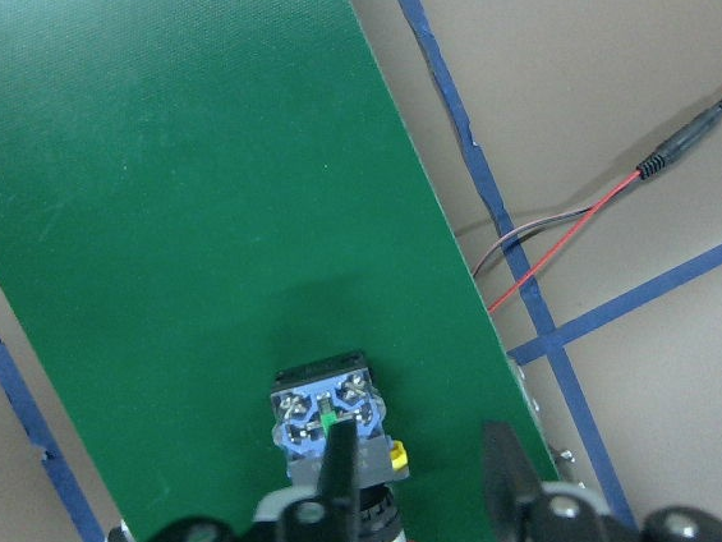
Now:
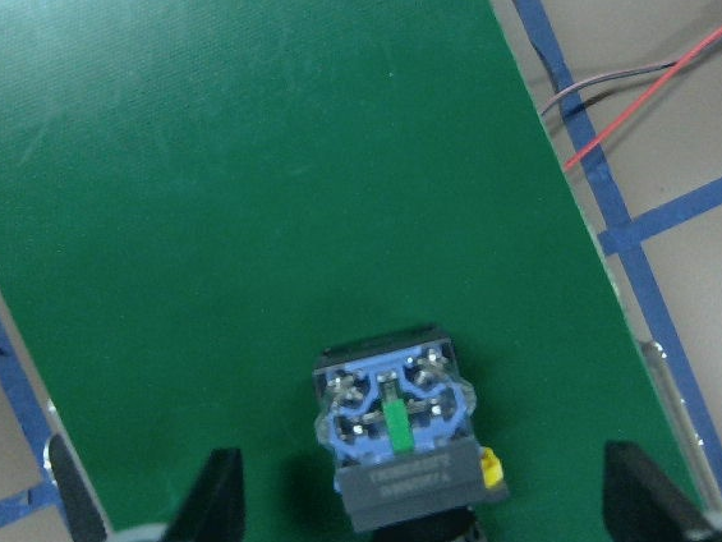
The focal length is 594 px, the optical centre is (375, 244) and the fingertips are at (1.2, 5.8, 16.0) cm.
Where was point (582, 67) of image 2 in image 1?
[518, 210]
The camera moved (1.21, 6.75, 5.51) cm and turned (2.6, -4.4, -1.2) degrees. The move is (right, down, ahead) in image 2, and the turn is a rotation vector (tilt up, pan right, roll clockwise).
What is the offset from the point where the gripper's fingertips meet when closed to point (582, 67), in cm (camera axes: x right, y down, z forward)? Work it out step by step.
In image 1: (518, 210)
Lens distortion: small
Corrected for the turn = (518, 210) rotated by (-2.6, 4.4, 1.2) degrees = (567, 240)
Shift in y = 240 - 67 = 173 px
Pixels from centre = 240 - 244 = -4 px
Depth = (focal length * move down - pixels from centre * move ahead) / shift = (594 * 6.75 - (-4) * 5.51) / 173 = (4009.5 - (-22.04)) / 173 = 4031.54 / 173 = 23.3 cm
Right of the camera = (x - centre x) * depth / focal length = (582 - 375) * 23.3 / 594 = 8.1 cm
Down from the camera = (y - centre y) * depth / focal length = (67 - 244) * 23.3 / 594 = -6.9 cm
From the fingertips = (right, down, depth) - fingertips = (8.1, -6.9, 23.3) - (1.2, 5.8, 16.0) = (6.9, -12.7, 7.3) cm
Is that point where the fingertips would close? no
